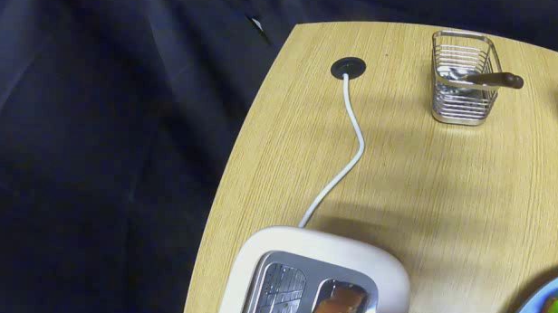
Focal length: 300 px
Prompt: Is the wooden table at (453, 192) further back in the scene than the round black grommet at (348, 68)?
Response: No

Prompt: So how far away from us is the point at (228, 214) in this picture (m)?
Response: ~0.433 m

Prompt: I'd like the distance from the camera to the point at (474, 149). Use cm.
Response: ~31.9 cm

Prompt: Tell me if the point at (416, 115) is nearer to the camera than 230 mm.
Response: No

